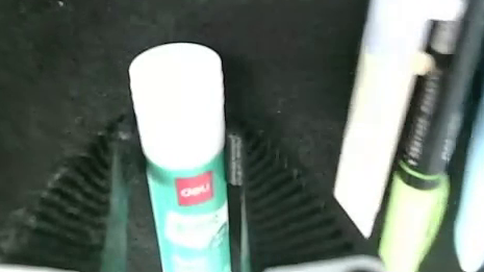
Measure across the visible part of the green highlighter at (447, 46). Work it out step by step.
Physical size ≈ 1.2 cm
Edges: (428, 42), (478, 55)
Apparent size = sqrt((478 - 428)^2 + (55 - 42)^2) = 52 px
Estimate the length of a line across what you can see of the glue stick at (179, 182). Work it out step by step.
Physical size ≈ 2.0 cm
Edges: (149, 185), (224, 179)
Apparent size = sqrt((224 - 149)^2 + (185 - 179)^2) = 75 px
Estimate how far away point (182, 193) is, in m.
0.120
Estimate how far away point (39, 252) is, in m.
0.084
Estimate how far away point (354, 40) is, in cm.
11.3
